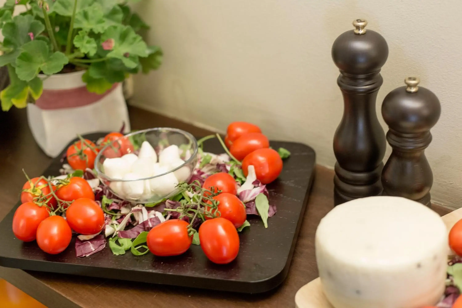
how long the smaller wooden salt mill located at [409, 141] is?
11.8 cm or so.
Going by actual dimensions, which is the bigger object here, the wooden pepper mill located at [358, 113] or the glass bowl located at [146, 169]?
Looks like the wooden pepper mill.
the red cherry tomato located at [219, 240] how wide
I'd say 3.9 cm.
